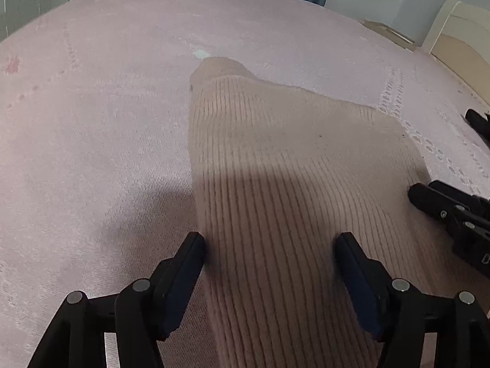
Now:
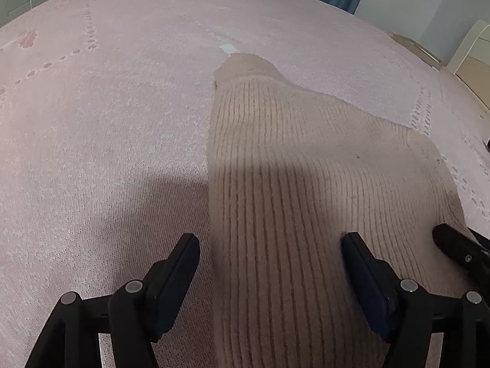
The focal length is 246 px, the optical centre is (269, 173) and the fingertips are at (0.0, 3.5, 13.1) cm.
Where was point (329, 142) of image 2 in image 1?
[295, 126]
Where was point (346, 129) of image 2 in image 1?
[311, 114]
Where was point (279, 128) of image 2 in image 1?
[248, 117]
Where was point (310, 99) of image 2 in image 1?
[277, 91]
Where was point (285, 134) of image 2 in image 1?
[254, 121]
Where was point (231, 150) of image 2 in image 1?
[207, 142]
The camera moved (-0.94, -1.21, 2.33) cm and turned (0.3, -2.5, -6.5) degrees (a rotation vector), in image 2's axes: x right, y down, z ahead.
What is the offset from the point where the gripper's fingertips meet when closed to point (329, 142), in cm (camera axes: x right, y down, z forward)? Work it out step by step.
Same point in image 1: (295, 126)
Lens distortion: small
Corrected for the turn = (295, 126) rotated by (-0.3, 2.5, 6.5) degrees = (311, 131)
Parallax in x = 311 - 329 = -18 px
Pixels from centre = 311 - 269 = 42 px
Depth = (focal length * move right - pixels from centre * move ahead) / parallax = (246 * (-0.94) - 42 * 2.33) / (-18) = (-231.24 - 97.86) / (-18) = -329.1 / (-18) = 18.3 cm
Right of the camera ≈ 4.6 cm
Down from the camera ≈ -2.4 cm
From the fingertips = (right, down, depth) - fingertips = (4.6, -2.4, 18.3) - (0.0, 3.5, 13.1) = (4.6, -5.9, 5.2) cm
Would the fingertips close on that exact spot? no
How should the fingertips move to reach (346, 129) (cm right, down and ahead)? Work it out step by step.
Same point in image 1: (311, 114)
Lens distortion: too large to triangulate
Depth by eye ≈ 19.5 cm
Right of the camera ≈ 6.4 cm
Down from the camera ≈ -3.7 cm
From the fingertips = (right, down, depth) - fingertips = (6.4, -3.7, 19.5) - (0.0, 3.5, 13.1) = (6.4, -7.2, 6.4) cm
Would the fingertips close on that exact spot? no
